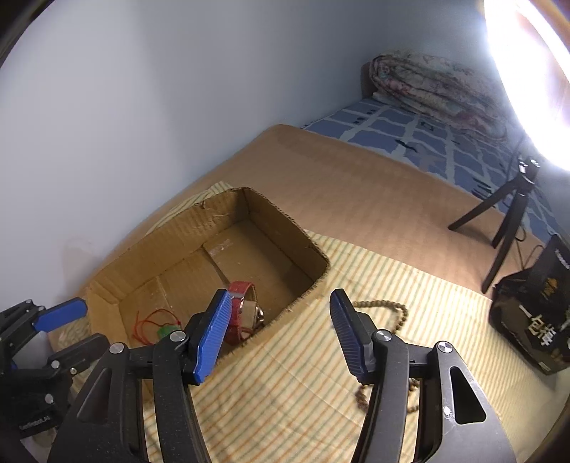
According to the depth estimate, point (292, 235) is 23.9 cm from the camera.
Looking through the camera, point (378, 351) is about 6.7 cm away.
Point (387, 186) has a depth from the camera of 36.2 cm.
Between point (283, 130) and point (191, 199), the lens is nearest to point (191, 199).
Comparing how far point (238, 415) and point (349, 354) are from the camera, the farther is point (238, 415).
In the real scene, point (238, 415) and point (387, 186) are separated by 41.2 cm, point to point.
